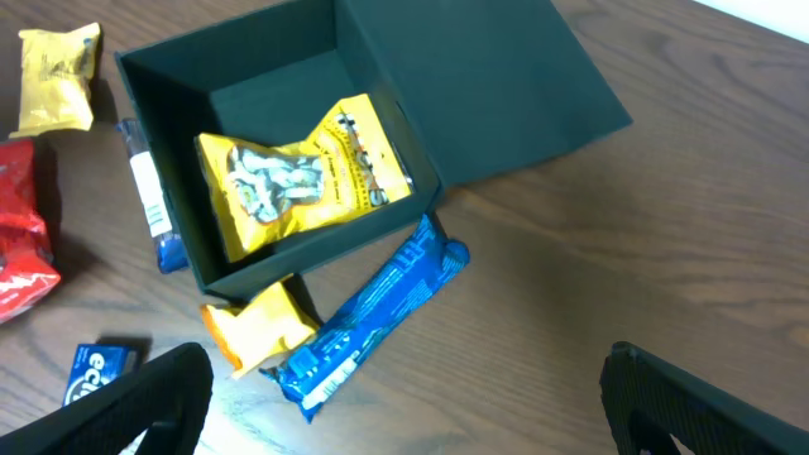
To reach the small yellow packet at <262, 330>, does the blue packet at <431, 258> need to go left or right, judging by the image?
Left
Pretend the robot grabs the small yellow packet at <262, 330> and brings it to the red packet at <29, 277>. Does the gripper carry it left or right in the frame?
Left
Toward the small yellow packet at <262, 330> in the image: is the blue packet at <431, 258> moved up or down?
Down
